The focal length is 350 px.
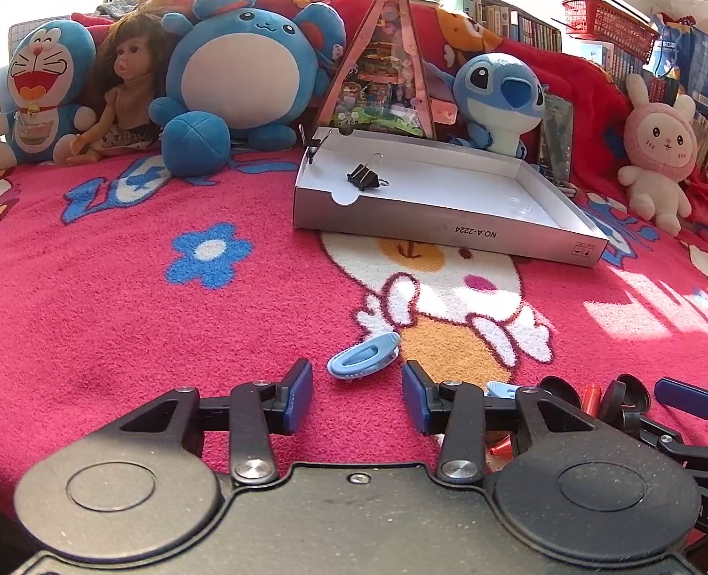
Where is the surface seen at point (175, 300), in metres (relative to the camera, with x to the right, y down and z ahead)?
(-0.109, 0.008, 0.195)

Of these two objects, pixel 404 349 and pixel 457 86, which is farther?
pixel 457 86

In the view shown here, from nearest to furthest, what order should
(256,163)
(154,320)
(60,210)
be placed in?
(154,320)
(60,210)
(256,163)

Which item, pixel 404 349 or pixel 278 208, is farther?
pixel 278 208

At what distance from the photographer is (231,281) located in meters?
0.215

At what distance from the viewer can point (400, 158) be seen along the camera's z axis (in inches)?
17.60

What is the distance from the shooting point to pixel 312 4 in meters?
0.357

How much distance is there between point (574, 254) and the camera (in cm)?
28.4

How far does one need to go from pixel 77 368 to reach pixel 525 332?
0.273m

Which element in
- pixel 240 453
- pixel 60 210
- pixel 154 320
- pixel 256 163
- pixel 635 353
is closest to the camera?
pixel 240 453

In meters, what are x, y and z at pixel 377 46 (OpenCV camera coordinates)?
(0.030, -0.317, 0.383)

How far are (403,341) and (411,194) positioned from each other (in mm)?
208

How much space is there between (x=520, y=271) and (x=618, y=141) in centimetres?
52.5

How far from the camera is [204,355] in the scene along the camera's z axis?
16.8 cm

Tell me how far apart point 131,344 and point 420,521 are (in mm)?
175

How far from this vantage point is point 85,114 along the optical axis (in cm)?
36.8

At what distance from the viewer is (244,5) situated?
330 mm

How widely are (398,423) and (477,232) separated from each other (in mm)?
179

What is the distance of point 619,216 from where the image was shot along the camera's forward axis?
439 millimetres

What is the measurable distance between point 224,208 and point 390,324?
0.585 ft

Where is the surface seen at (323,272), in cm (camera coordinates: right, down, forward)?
(-2.0, -1.0, 23.6)

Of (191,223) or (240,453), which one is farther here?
(191,223)

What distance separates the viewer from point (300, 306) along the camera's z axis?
0.679 feet
